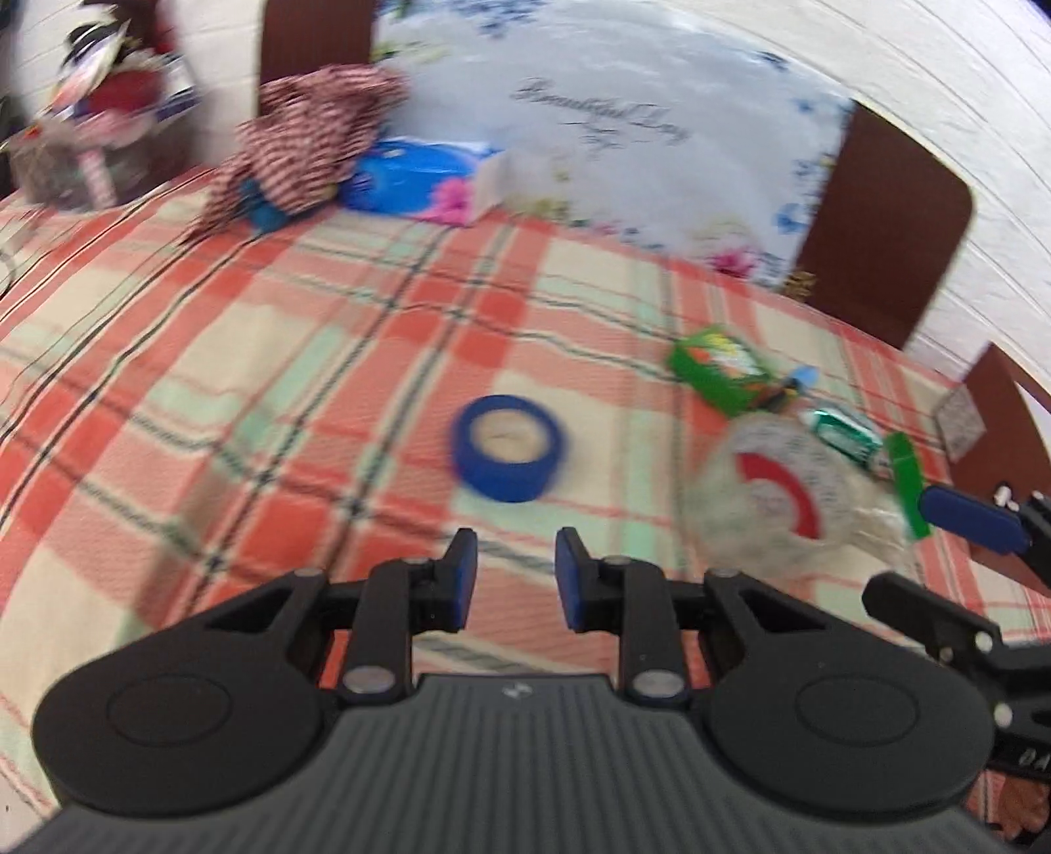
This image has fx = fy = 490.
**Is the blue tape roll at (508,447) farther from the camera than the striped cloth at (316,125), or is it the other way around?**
the striped cloth

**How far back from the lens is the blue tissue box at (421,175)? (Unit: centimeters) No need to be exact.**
38cm

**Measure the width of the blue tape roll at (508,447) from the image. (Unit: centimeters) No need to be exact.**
6cm

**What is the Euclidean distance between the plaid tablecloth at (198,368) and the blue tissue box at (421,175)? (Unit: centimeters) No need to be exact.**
25cm

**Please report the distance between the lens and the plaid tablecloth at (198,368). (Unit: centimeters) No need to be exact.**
24cm

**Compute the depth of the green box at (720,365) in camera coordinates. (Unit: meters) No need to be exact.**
0.30m

